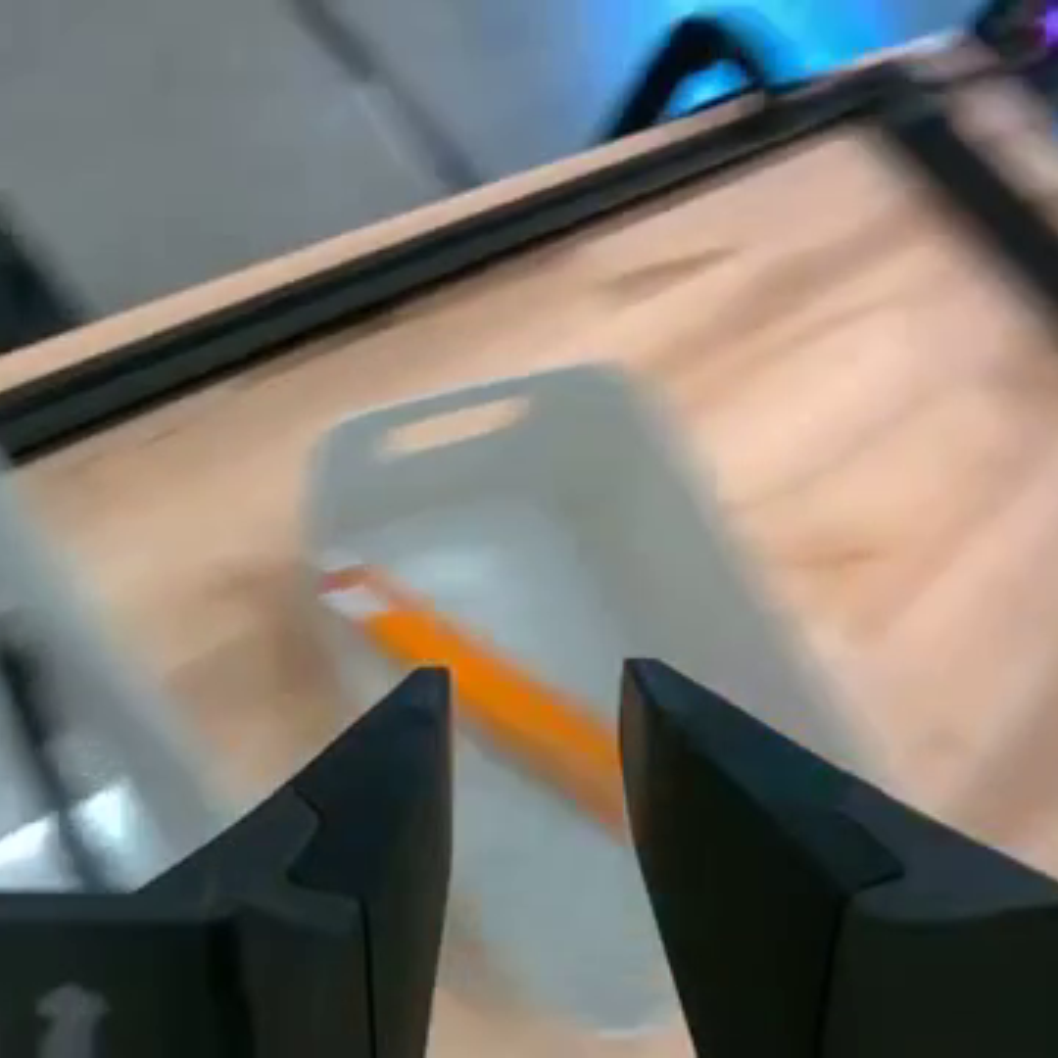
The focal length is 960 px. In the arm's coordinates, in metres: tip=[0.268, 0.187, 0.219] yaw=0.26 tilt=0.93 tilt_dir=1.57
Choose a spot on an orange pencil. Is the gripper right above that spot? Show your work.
Orange pencil: pixel (530, 718)
Where the gripper would land: (238, 958)
Offset right in the picture ≈ 0.085 m
Offset up in the picture ≈ 0.075 m
Picture right, in the arm's axes = (cos(yaw), sin(yaw)) = (cos(0.26), sin(0.26)) = (0.966, 0.257)
Picture up, in the arm's axes = (-sin(yaw), cos(yaw)) = (-0.257, 0.966)
Move = offset right * picture right + offset up * picture up = 0.085 * (0.966, 0.257) + 0.075 * (-0.257, 0.966) = (0.063, 0.094) m
Target = tip + move = (0.268, 0.187) + (0.063, 0.094) = (0.331, 0.281) m
Length of the move = sqrt(0.063^2 + 0.094^2) = 0.113 m
Lined up (within 0.02 m)? 0.113 >= 0.02, so no
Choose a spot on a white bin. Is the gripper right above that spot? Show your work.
White bin: pixel (509, 489)
Where the gripper would land: (238, 958)
Offset right in the picture ≈ 0.090 m
Offset up in the picture ≈ 0.184 m
Picture right, in the arm's axes = (cos(yaw), sin(yaw)) = (cos(0.26), sin(0.26)) = (0.966, 0.257)
Picture up, in the arm's axes = (-sin(yaw), cos(yaw)) = (-0.257, 0.966)
Move = offset right * picture right + offset up * picture up = 0.090 * (0.966, 0.257) + 0.184 * (-0.257, 0.966) = (0.040, 0.201) m
Target = tip + move = (0.268, 0.187) + (0.040, 0.201) = (0.308, 0.388) m
Length of the move = sqrt(0.040^2 + 0.201^2) = 0.205 m
Lined up (within 0.02 m)? 0.205 >= 0.02, so no
